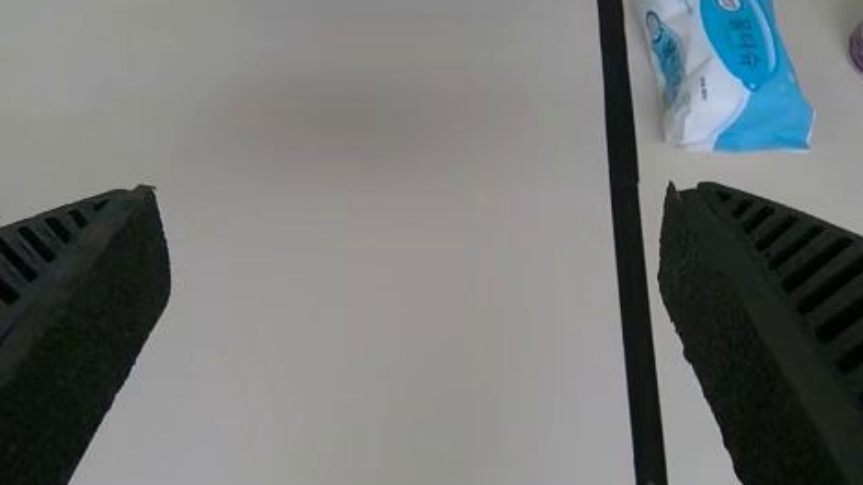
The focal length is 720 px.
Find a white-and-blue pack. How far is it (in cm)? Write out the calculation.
Pixel: (724, 68)
Opposite edges: (658, 77), (785, 50)
Span in pixels = √((785 - 658)² + (77 - 50)²) = 130 px
Real span ≈ 8.1 cm
Distance = focal length × real span / span in pixels = 720 × 8.1 / 130 = 44.9 cm
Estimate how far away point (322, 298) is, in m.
0.435
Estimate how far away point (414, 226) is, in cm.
45.5
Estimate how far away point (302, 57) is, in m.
0.508
